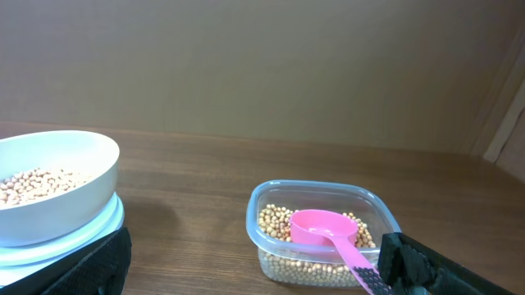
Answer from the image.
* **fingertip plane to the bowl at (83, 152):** 25 centimetres
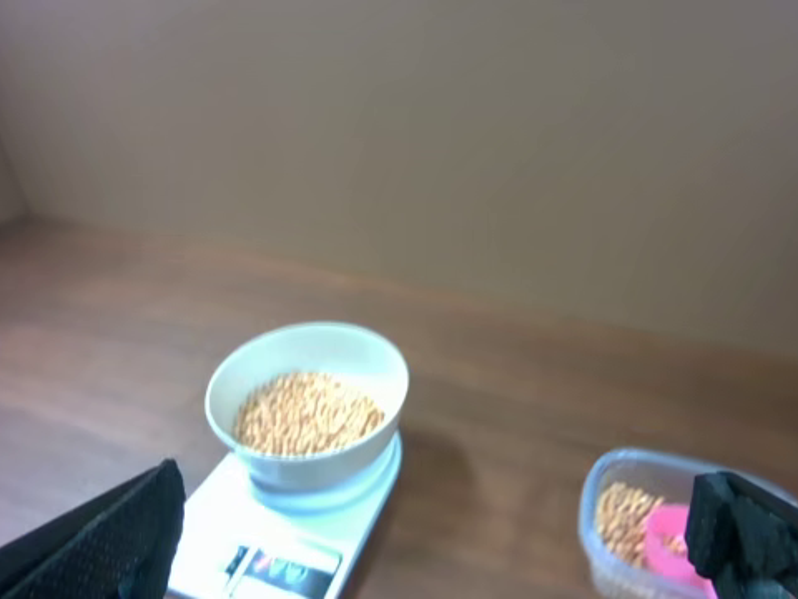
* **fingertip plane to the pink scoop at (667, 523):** 23 centimetres
